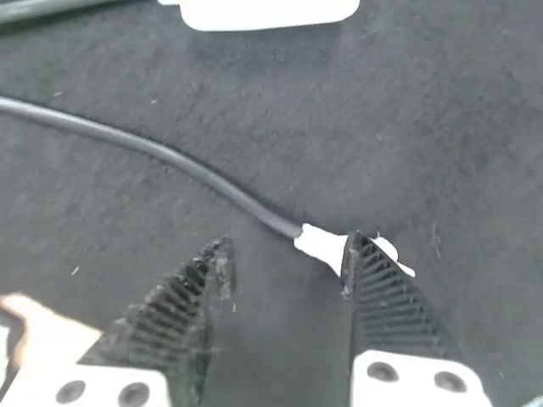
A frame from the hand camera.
Q: Seen from the camera, which is farther off, the surface at 294,338 or the surface at 69,229?
A: the surface at 294,338
Q: I'm trying to figure out if the surface at 487,142 or the surface at 83,76 is closer to the camera. Which?
A: the surface at 83,76
Q: Camera distance of the surface at 334,60? (in centimeters)
A: 13.4 centimeters
Q: Give the depth of the surface at 191,130 relative to the camera. (in centimeters)
A: 13.3 centimeters
